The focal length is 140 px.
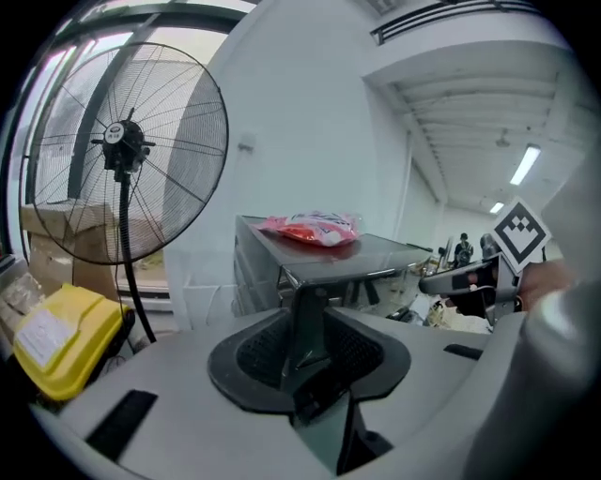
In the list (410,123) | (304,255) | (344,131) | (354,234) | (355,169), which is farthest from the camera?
(410,123)

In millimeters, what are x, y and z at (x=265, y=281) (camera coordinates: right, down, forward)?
(-43, 46, 149)

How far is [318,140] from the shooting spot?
2.918 feet

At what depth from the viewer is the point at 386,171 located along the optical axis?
1.406m

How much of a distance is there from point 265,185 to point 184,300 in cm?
75.0

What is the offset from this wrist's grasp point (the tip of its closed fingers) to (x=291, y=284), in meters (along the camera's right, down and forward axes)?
(-0.019, -0.017, 0.002)

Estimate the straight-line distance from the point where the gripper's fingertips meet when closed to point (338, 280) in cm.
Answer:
2.9

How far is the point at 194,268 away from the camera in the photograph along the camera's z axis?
2.254 feet

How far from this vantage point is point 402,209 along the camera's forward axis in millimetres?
1787

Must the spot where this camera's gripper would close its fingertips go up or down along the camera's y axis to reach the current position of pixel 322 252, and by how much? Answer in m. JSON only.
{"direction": "up", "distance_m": 0.037}

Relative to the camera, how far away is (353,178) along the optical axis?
1153 millimetres

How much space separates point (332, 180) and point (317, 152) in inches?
9.47

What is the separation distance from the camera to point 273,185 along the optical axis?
82.2cm

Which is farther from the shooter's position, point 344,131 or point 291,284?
point 344,131

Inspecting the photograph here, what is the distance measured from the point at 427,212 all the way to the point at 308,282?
4504 mm

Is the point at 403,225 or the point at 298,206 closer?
the point at 298,206

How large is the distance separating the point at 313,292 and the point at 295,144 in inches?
37.94

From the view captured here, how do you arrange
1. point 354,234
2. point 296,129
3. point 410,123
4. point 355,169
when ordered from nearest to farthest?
point 354,234, point 296,129, point 355,169, point 410,123

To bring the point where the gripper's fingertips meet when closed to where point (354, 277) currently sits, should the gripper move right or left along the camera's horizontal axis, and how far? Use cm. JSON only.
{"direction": "right", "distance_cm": 3.8}

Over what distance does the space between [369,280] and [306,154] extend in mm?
964

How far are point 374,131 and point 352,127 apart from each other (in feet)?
1.153

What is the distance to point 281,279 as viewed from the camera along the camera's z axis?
0.124 metres

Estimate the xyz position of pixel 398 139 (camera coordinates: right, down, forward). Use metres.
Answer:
(1.219, -1.305, 1.429)

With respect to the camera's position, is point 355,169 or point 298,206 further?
point 355,169

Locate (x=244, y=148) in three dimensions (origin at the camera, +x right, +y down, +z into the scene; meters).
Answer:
(-0.332, -0.503, 0.677)

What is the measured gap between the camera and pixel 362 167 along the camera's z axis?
3.858ft

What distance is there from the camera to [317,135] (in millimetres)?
874
